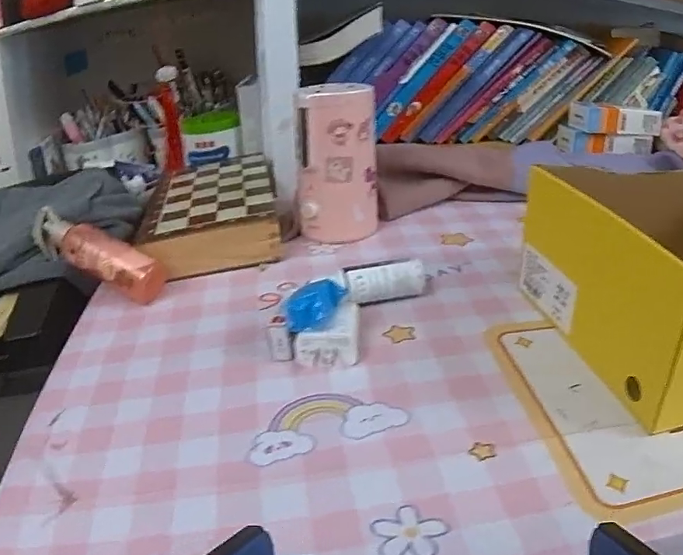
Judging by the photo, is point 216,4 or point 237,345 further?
point 216,4

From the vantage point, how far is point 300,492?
312 millimetres

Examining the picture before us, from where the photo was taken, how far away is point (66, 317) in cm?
53.4

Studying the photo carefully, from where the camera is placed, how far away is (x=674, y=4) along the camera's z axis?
760 millimetres

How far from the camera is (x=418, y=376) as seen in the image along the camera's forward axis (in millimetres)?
401

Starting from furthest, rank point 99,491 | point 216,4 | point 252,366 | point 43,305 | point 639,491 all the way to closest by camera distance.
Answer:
1. point 216,4
2. point 43,305
3. point 252,366
4. point 99,491
5. point 639,491

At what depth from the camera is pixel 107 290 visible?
0.566 m

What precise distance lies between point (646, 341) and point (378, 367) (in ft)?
0.617

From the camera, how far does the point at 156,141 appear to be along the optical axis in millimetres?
893

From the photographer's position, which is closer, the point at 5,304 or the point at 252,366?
the point at 252,366

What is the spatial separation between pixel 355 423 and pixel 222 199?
35.6 cm

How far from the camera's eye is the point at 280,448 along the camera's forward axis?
345mm

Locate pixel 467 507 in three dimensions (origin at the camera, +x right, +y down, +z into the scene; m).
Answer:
(0.067, 0.124, 0.291)

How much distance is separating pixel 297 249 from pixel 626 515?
0.426m

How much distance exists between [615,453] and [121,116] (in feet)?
2.741

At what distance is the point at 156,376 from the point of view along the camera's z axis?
0.425m

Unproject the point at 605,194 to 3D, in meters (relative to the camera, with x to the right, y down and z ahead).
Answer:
(0.230, -0.081, 0.479)

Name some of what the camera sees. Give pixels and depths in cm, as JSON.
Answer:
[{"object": "pink checked tablecloth", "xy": [200, 477], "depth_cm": 32.6}, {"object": "chessboard box", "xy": [215, 206], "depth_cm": 61.4}, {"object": "pink cylinder container", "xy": [338, 162], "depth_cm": 58.1}, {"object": "white charger plug", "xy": [325, 341], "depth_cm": 40.9}, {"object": "white tube", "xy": [388, 278], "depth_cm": 48.5}, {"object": "pink-orange bottle", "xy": [108, 256], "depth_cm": 51.7}]
